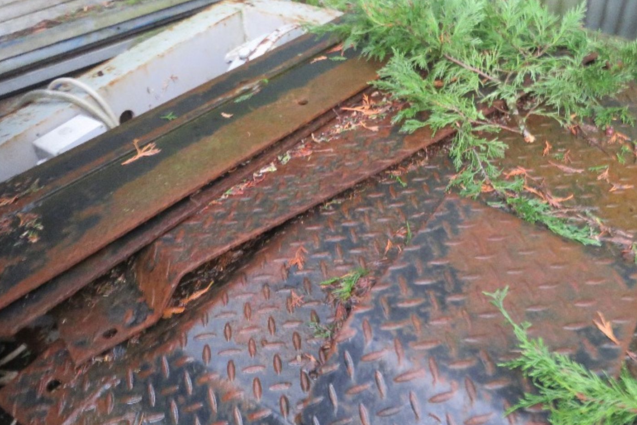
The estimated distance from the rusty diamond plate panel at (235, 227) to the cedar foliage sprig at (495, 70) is 50 centimeters.
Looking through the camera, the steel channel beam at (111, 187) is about 88 centimeters away.
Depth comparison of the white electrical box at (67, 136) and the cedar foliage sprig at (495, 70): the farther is the white electrical box.
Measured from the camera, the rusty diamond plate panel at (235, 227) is 82 centimeters away.
